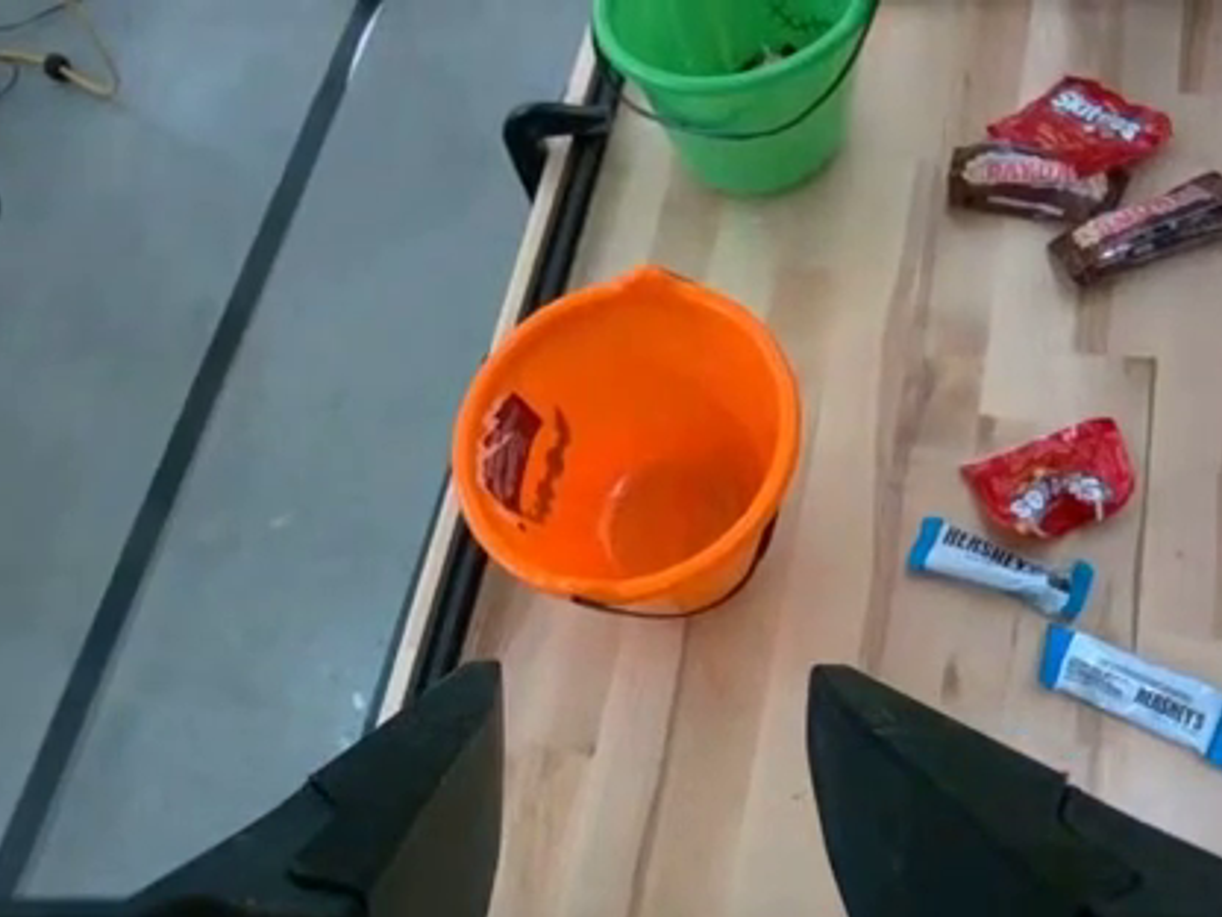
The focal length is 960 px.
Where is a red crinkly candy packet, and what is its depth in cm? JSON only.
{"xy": [1050, 486], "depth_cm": 49.4}
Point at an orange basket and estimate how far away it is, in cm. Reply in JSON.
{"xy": [627, 436], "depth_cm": 55.9}
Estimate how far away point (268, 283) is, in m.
1.906
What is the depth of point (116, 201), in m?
2.133
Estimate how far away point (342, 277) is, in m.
1.853
